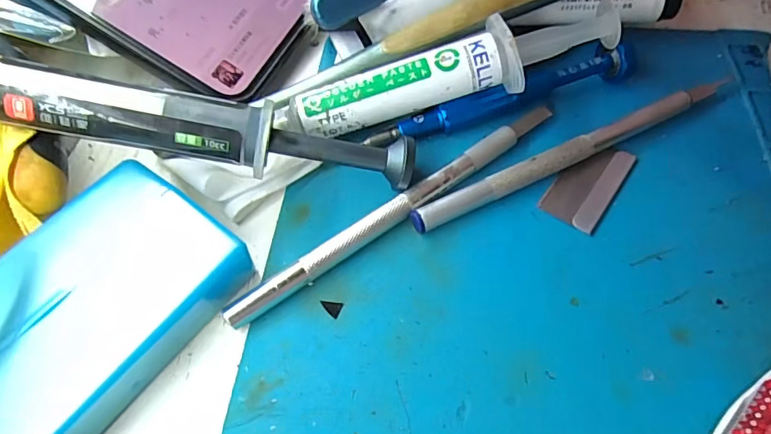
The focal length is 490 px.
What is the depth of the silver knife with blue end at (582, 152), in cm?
16.9
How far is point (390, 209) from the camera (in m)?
0.155
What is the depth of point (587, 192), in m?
0.163
